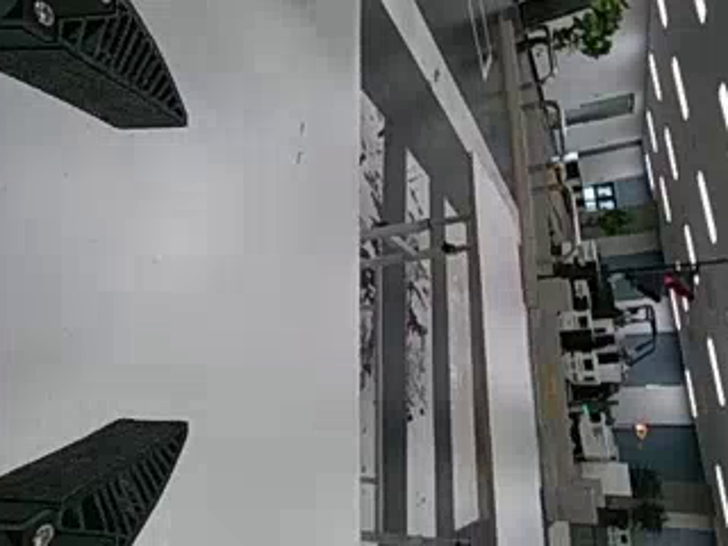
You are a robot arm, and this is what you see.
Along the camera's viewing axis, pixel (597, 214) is 12.3 m out.
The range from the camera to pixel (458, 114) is 4.6 m.
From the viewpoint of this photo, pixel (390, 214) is 2.7 m away.
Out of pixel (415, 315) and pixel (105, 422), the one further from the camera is pixel (415, 315).
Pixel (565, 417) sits 7.3 m from the camera.
